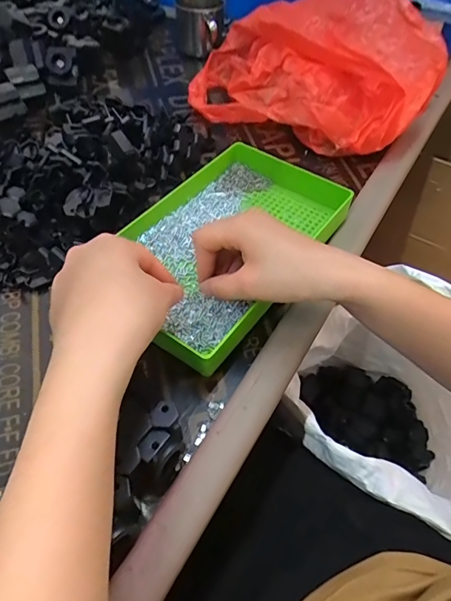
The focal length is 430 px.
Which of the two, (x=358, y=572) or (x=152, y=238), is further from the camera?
(x=152, y=238)

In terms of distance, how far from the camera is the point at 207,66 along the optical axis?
0.631m

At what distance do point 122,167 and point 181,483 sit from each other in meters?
0.322

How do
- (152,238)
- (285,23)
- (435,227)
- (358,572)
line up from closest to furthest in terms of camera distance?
1. (358,572)
2. (152,238)
3. (285,23)
4. (435,227)

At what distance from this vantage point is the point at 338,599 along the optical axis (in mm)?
290

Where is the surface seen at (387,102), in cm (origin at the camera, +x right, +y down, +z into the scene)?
(17.6, -21.3, 47.7)

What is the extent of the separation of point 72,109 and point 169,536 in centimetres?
47.3

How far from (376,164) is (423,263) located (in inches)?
18.28

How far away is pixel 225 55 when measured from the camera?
0.638m

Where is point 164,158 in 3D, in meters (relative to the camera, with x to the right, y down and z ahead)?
(-0.066, -0.155, 0.497)

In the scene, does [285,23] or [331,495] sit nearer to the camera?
[331,495]

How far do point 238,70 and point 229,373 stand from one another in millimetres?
461

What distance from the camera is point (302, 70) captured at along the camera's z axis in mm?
533

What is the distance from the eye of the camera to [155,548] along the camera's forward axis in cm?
25.9

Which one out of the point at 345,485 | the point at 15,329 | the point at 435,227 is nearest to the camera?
the point at 15,329

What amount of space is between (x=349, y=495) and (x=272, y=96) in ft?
1.569

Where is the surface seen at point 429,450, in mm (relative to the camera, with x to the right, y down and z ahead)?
(398, 291, 797)

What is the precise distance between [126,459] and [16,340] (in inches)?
6.66

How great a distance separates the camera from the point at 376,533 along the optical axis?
39.3cm

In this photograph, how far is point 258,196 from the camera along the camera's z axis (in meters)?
0.475

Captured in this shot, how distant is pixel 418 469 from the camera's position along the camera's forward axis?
780mm

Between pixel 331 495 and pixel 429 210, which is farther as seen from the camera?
pixel 429 210

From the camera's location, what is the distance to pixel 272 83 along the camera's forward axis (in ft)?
1.893
